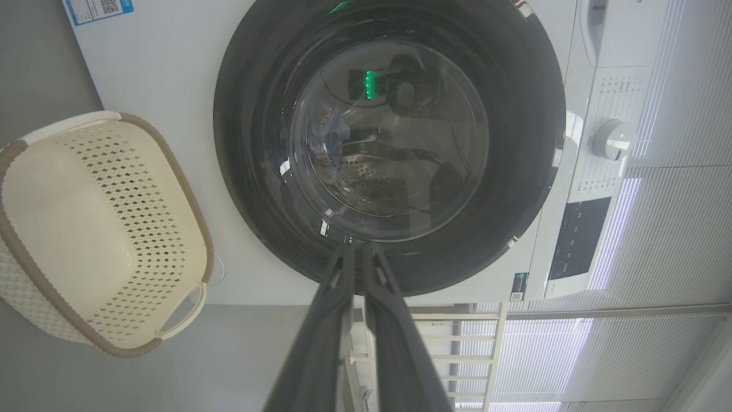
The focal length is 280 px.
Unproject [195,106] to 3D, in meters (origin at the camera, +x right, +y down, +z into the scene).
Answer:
(-0.265, -0.174, 0.422)

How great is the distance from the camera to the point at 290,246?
0.475 metres

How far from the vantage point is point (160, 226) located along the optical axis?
47.6 centimetres

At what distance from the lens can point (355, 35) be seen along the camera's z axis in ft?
1.250

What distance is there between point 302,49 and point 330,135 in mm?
128

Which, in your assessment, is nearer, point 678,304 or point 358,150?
point 358,150

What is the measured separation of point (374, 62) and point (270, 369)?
3.535 feet

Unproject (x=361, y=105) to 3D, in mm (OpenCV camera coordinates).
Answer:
(-9, -178, 436)

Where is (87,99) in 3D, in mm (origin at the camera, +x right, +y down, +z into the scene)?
(-460, -196, 431)

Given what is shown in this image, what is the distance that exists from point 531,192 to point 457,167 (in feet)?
0.373

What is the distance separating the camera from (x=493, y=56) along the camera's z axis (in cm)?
35.8

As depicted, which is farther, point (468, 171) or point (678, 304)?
point (678, 304)

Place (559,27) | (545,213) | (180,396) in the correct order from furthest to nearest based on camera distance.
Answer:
(180,396) > (545,213) > (559,27)

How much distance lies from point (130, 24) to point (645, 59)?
754 millimetres

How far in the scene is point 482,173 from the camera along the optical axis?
0.440 metres

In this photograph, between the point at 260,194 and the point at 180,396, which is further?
the point at 180,396

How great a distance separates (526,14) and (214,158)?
1.574 ft

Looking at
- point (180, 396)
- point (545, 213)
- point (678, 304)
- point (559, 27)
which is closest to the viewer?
point (559, 27)

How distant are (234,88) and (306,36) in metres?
0.125

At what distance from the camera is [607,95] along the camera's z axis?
402 millimetres

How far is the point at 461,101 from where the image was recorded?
1.351ft

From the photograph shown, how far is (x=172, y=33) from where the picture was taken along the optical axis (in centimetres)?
38.5

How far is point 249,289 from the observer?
0.557 m
